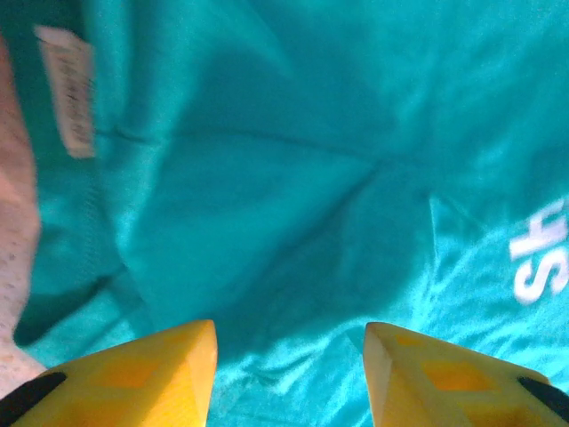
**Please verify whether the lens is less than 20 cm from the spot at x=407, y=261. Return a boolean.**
True

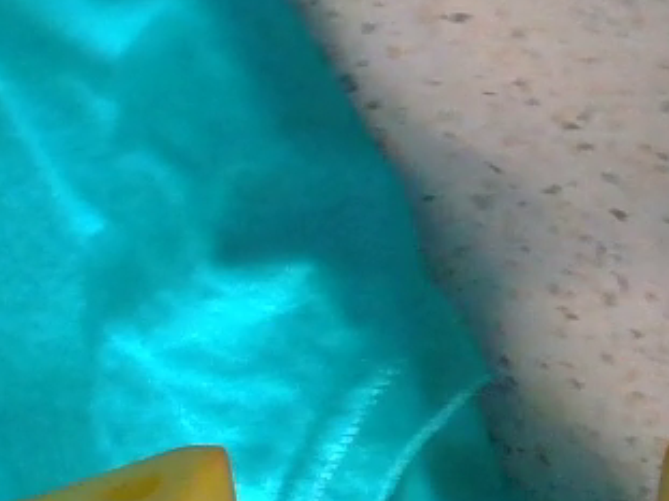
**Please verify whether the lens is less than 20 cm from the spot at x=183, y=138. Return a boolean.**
True

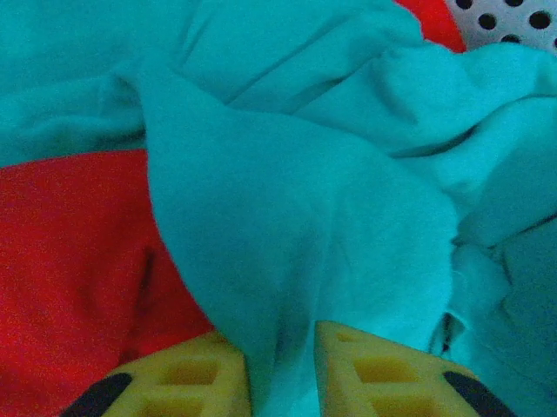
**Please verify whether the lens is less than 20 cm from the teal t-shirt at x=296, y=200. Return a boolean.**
True

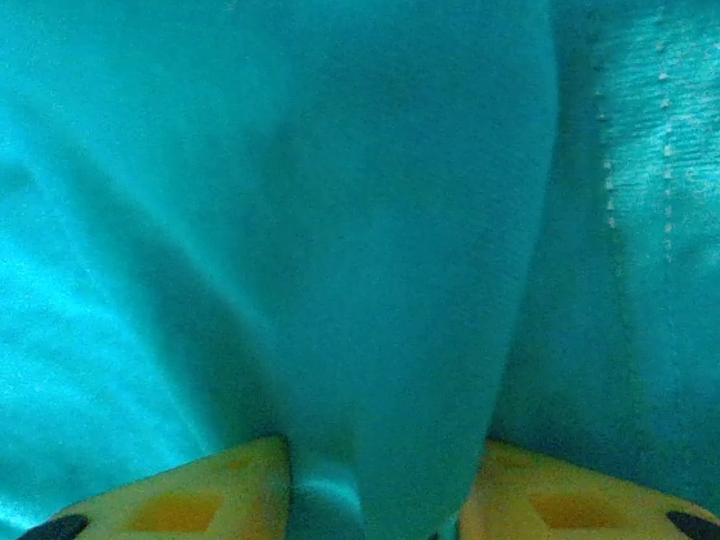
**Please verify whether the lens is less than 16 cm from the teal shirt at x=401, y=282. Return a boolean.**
True

